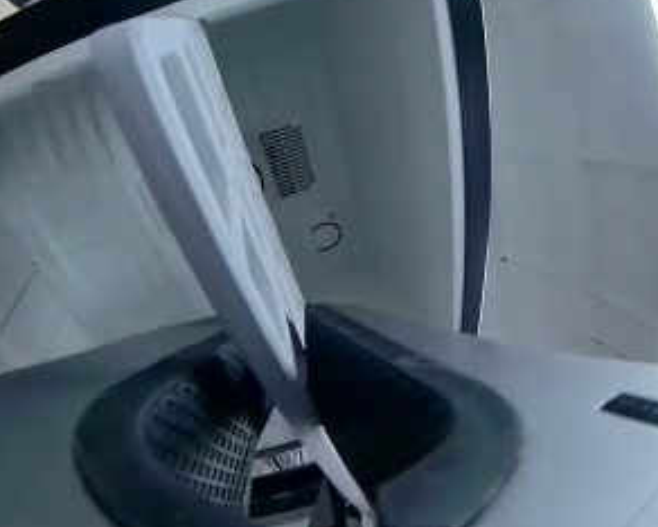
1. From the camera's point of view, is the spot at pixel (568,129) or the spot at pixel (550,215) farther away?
spot at pixel (550,215)
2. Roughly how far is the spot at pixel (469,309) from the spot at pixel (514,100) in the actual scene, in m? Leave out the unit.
3.21
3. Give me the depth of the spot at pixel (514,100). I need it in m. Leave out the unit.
2.68
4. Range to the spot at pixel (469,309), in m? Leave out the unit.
0.28
